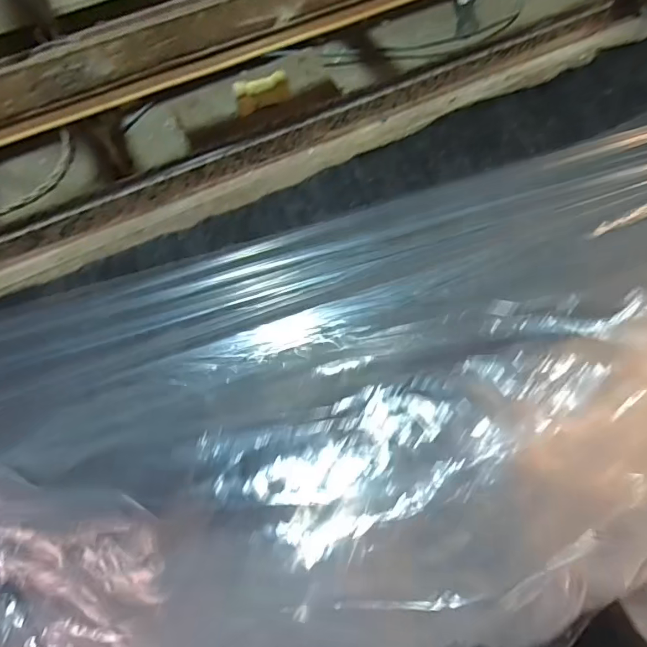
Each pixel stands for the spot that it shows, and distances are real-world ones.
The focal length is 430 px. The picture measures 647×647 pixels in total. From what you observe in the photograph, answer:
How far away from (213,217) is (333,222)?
10.4 centimetres

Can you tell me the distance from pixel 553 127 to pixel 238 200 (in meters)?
0.293

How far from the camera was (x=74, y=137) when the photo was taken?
405 mm

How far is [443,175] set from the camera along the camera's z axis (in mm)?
379

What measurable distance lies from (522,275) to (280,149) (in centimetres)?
23.1

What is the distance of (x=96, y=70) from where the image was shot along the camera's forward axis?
282 mm

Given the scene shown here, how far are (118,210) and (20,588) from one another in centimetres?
27.6

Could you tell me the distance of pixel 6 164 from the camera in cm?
39.2

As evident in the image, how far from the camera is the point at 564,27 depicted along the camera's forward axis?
414 millimetres

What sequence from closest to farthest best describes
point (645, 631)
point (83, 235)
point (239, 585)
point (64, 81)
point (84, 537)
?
point (84, 537) → point (64, 81) → point (239, 585) → point (83, 235) → point (645, 631)

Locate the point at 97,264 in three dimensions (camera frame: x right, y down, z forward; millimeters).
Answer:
(-188, -49, 358)

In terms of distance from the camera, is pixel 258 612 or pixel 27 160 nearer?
pixel 258 612

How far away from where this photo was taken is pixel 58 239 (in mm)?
365

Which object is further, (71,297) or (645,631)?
(645,631)

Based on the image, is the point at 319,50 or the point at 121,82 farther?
the point at 319,50

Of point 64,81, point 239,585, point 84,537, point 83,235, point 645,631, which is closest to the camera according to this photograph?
point 84,537

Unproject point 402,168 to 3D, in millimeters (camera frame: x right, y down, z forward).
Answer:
(70, -137, 381)

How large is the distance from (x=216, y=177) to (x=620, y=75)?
39.3 cm

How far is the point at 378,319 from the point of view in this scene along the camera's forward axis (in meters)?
0.307

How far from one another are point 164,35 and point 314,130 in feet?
0.461

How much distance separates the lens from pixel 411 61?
0.434m

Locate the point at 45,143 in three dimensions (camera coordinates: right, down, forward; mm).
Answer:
(-252, -163, 391)

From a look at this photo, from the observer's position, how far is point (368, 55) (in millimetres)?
436
